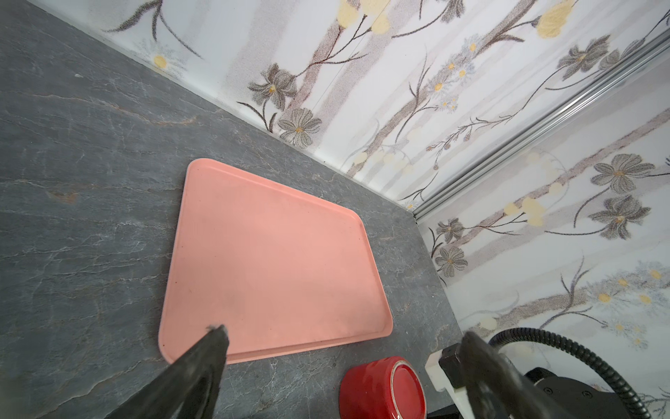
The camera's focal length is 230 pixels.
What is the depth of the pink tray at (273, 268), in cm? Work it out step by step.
Real size ≈ 27.7 cm
Opposite edges: (271, 356), (299, 191)
Apparent size = √((299 - 271)² + (356 - 191)²) = 167 px
Distance = focal length × real size / apparent size = 230 × 27.7 / 167 = 38.1 cm
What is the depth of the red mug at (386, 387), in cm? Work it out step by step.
Real size ≈ 11.1 cm
Opposite edges: (340, 387), (421, 387)
Apparent size = 421 - 340 = 81 px
Distance = focal length × real size / apparent size = 230 × 11.1 / 81 = 31.5 cm
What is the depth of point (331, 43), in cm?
47.5
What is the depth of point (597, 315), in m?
0.554
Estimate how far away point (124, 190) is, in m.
0.274
